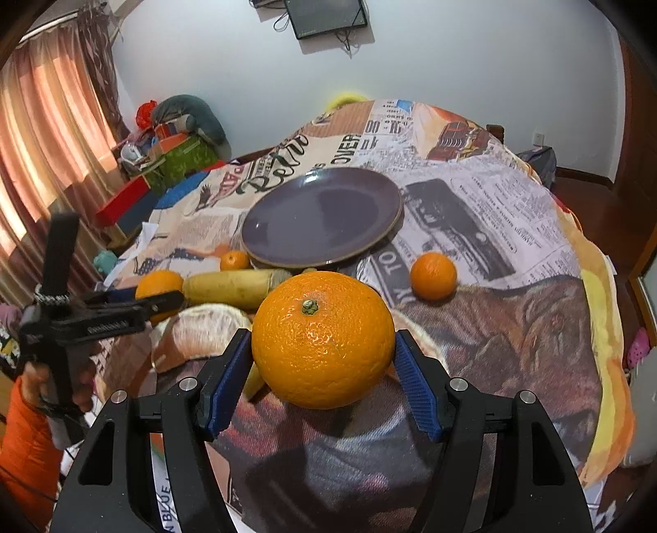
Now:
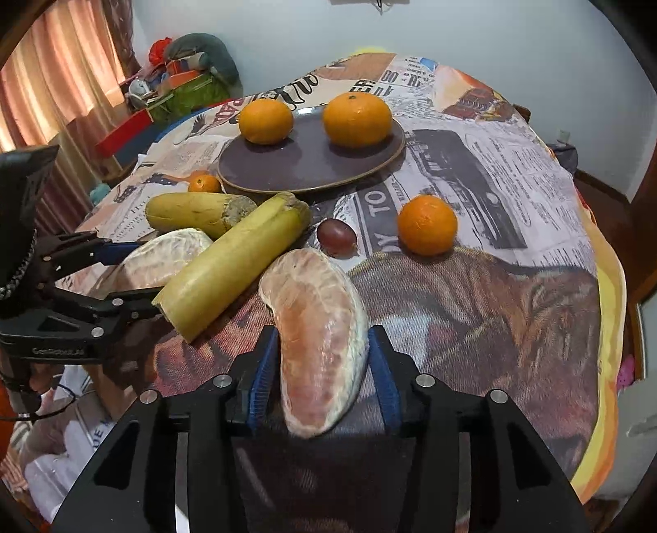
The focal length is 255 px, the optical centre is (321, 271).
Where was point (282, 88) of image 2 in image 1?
[277, 152]
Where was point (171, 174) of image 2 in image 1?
[193, 249]
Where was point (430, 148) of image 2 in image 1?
[424, 201]
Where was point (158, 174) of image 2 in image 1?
[180, 248]
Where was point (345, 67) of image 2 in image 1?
[330, 123]
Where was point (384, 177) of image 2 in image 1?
[391, 237]
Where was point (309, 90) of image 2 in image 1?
[301, 151]
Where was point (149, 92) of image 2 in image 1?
[141, 157]
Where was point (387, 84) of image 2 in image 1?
[371, 135]
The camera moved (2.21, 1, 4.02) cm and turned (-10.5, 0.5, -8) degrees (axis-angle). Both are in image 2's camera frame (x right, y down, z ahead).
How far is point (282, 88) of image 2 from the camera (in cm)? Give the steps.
Same point in image 1: (277, 152)
Lens distortion: too large to triangulate
Estimated depth ≈ 42.1 cm
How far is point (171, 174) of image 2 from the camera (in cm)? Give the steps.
Same point in image 1: (193, 249)
Lens distortion: too large to triangulate
Estimated depth ≈ 26.7 cm
